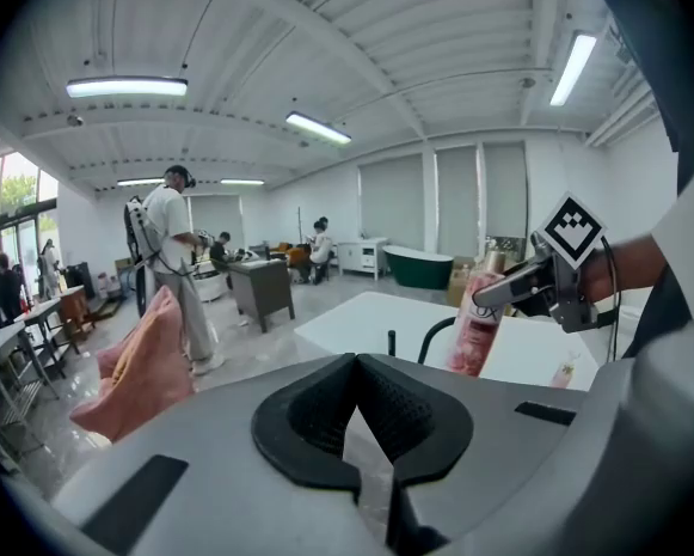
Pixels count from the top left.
please estimate depth for the bathtub @ (417, 270) Relative to the camera, the bathtub @ (417, 270) sits at a depth of 3.04 meters.
Figure out whether the surface at (489, 224) or the surface at (241, 221) is nearer the camera. Comparing the surface at (241, 221) and the surface at (489, 224), the smaller distance from the camera belongs to the surface at (489, 224).
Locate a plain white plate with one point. I can't tell, because I don't see any plain white plate.
Work out how far the surface at (372, 130) is from the camera's viewpoint. The surface at (372, 130) appears at a camera distance of 2.96 meters.
